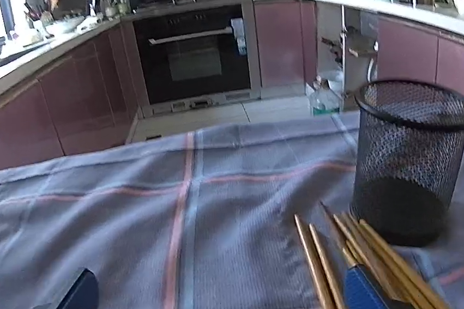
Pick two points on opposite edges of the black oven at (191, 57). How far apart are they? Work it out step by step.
True span ~ 75.0 cm
Endpoints: (141, 65), (246, 49)
Span in the image = sqrt((246 - 141)**2 + (65 - 49)**2) = 106 px
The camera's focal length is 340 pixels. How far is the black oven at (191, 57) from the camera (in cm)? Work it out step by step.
Distance from the camera = focal length * true span / span in the image = 340 * 75.0 / 106 = 240.6 cm
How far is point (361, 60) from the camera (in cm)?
161.7
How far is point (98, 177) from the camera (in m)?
0.342
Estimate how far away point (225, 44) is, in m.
2.237
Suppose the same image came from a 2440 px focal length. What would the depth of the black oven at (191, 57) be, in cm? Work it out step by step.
Distance from the camera = focal length * true span / span in the image = 2440 * 75.0 / 106 = 1726.4 cm
